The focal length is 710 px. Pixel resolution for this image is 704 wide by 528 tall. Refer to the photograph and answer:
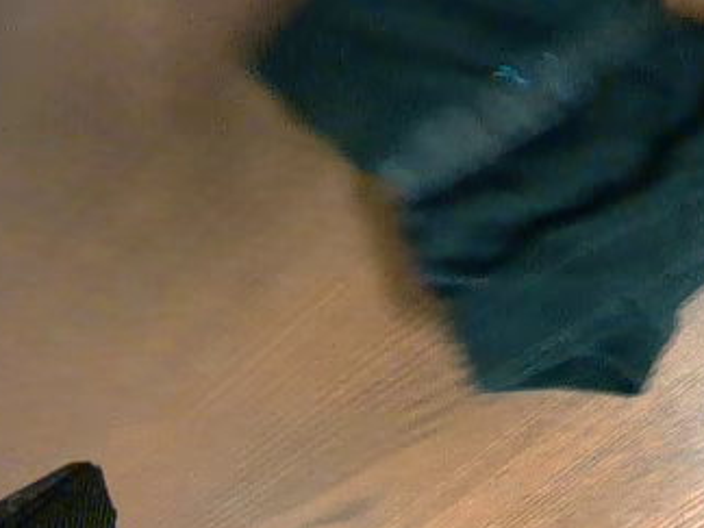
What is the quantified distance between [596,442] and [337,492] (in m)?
0.095

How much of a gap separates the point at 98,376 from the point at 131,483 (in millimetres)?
42

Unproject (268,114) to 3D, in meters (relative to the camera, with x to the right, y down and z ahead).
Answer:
(-0.028, -0.052, 0.249)

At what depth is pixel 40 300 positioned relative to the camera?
28.1 cm

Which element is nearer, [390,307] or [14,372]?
[390,307]

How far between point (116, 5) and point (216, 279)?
0.102m

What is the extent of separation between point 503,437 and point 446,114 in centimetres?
11.3

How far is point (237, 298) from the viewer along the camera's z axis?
261 millimetres

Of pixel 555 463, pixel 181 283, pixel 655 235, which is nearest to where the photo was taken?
pixel 655 235

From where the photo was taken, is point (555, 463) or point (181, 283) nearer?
point (555, 463)

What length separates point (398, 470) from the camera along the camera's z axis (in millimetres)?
254

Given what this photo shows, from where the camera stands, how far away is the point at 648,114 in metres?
0.213

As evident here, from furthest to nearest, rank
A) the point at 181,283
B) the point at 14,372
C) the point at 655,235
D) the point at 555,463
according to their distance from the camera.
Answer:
the point at 14,372 → the point at 181,283 → the point at 555,463 → the point at 655,235

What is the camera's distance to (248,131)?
0.251 metres

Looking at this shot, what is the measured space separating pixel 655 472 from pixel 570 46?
0.479ft

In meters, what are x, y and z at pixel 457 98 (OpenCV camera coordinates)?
(0.035, -0.054, 0.228)

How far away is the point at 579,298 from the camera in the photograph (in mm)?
228

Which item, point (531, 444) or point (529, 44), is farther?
point (531, 444)

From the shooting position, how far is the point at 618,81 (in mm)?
214

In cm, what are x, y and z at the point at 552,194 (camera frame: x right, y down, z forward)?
(6.6, -2.3, 22.4)

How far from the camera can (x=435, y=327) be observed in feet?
0.799

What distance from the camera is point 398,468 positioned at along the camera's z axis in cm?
25.4

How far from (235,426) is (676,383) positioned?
0.157 metres
